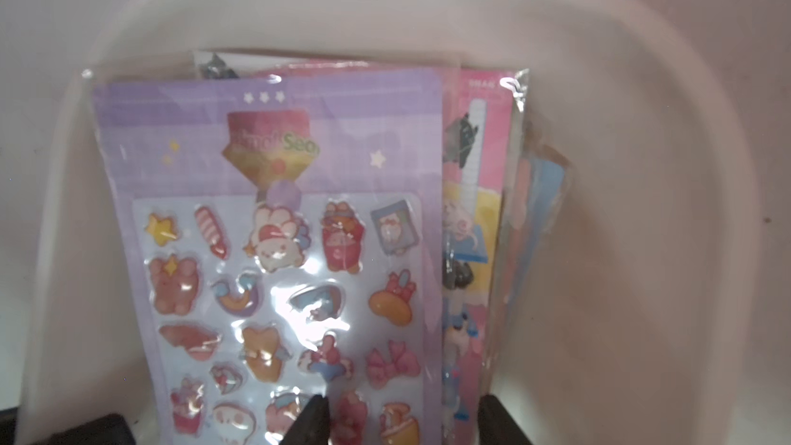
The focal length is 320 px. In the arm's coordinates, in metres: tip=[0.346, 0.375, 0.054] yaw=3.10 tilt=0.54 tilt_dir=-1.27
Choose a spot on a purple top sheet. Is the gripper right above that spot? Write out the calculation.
Purple top sheet: pixel (281, 242)
Where the gripper would land: (407, 404)
Offset right in the picture ~ -0.037 m
Offset up in the picture ~ 0.048 m
Picture right, in the arm's axes = (cos(yaw), sin(yaw)) = (cos(3.10), sin(3.10)) = (-0.999, 0.042)
Picture up, in the arm's axes = (-sin(yaw), cos(yaw)) = (-0.042, -0.999)
Move = offset right * picture right + offset up * picture up = -0.037 * (-0.999, 0.042) + 0.048 * (-0.042, -0.999) = (0.035, -0.050) m
Target = tip + move = (0.346, 0.375) + (0.035, -0.050) = (0.381, 0.325) m
Distance to move = sqrt(0.035**2 + (-0.050)**2) = 0.061 m
Lined up (within 0.02 m)? 0.061 >= 0.02, so no
